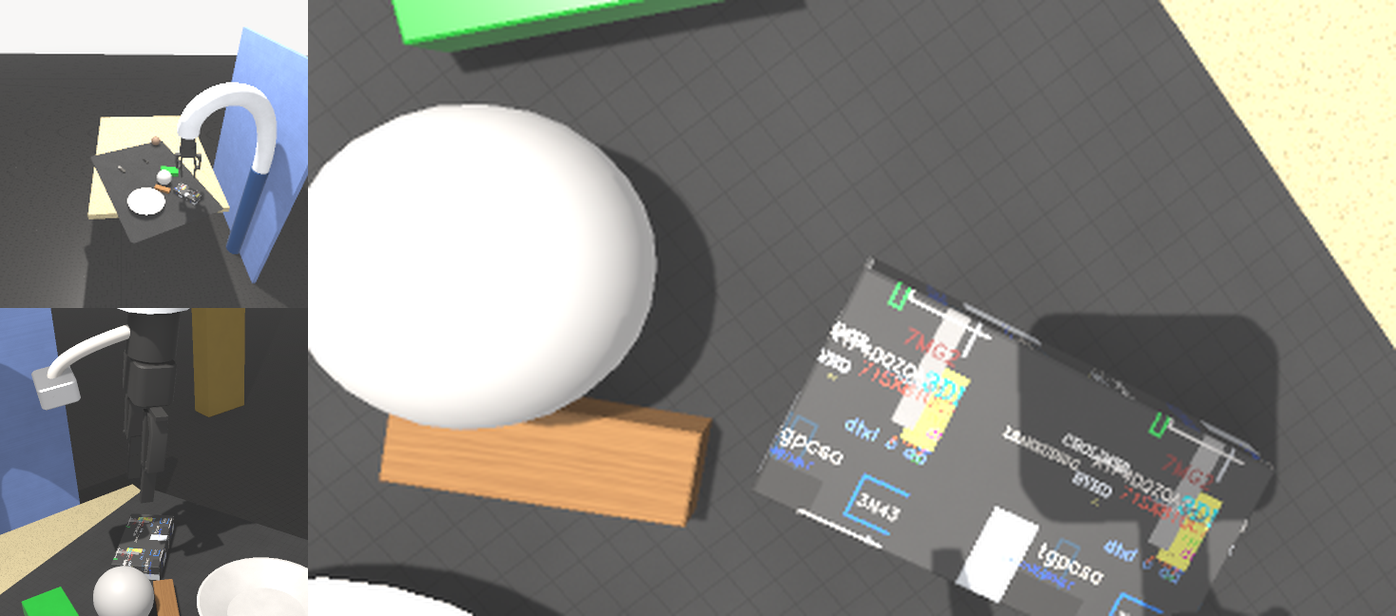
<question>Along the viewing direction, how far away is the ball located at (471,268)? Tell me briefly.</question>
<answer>About 183 millimeters.</answer>
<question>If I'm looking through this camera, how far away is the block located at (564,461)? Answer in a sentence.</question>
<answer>The depth is 243 millimeters.</answer>
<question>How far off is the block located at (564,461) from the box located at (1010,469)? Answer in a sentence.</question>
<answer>The distance is about 105 millimeters.</answer>
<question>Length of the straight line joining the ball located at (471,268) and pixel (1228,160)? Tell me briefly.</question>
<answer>Just about 172 millimeters.</answer>
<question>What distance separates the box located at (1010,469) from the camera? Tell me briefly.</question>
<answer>Maybe 228 millimeters.</answer>
